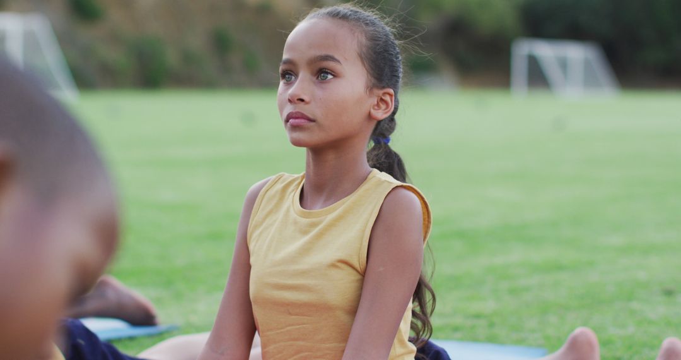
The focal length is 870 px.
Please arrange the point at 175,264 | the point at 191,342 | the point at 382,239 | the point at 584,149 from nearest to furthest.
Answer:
the point at 382,239, the point at 191,342, the point at 175,264, the point at 584,149

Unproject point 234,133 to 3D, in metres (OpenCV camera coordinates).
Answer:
(-1.68, -0.74, 13.84)

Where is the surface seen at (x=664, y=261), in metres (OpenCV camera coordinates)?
(1.75, 0.44, 4.71)

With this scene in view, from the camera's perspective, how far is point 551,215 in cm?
635

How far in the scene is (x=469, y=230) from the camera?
226 inches

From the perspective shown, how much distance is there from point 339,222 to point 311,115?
258mm

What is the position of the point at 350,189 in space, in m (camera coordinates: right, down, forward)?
(0.03, 0.02, 2.10)

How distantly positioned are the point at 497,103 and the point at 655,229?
20.3 m

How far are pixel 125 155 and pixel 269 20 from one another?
32.0 metres

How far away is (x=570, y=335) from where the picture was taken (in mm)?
2764

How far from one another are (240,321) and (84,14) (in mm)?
33808

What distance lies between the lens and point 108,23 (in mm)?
34969

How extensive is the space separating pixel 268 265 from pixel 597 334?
187 centimetres

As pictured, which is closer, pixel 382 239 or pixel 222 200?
pixel 382 239

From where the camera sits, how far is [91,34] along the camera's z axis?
33.8 metres

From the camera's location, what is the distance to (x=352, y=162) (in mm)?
2121

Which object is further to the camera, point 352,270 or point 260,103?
point 260,103

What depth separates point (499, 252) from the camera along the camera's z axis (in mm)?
5039

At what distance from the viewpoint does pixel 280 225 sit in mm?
2109

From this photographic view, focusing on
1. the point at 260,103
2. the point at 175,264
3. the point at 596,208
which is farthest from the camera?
the point at 260,103

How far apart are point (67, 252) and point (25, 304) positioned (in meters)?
0.05

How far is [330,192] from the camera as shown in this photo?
6.95 ft

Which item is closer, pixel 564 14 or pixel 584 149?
pixel 584 149
